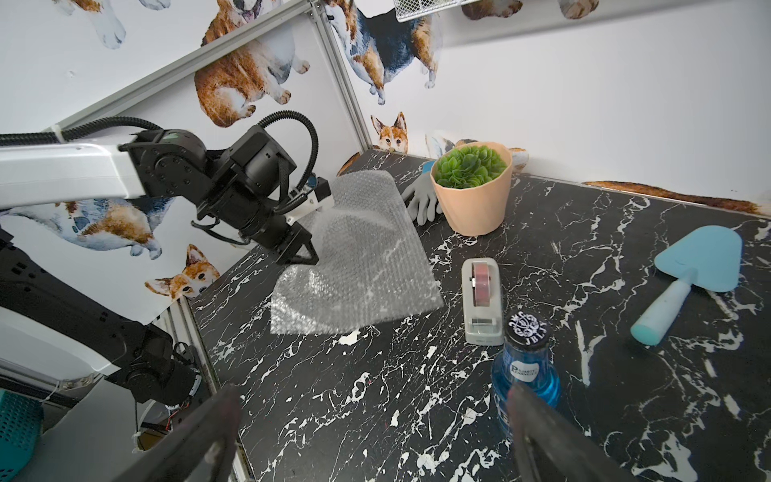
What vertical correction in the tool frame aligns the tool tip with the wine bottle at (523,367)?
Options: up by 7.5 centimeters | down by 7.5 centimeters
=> down by 7.5 centimeters
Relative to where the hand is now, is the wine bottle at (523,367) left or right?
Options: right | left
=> right
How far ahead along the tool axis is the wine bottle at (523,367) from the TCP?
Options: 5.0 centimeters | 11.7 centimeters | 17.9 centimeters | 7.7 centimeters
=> 7.7 centimeters
